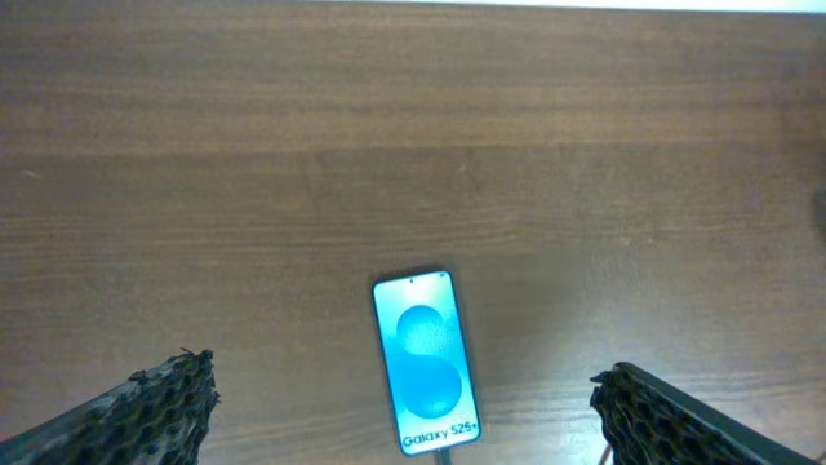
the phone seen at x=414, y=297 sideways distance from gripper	0.1 centimeters to the right
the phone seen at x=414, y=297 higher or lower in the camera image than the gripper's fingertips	higher
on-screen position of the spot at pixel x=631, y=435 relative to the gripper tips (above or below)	below
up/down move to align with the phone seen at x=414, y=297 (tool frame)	14.9 centimeters down
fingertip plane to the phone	24.8 centimeters
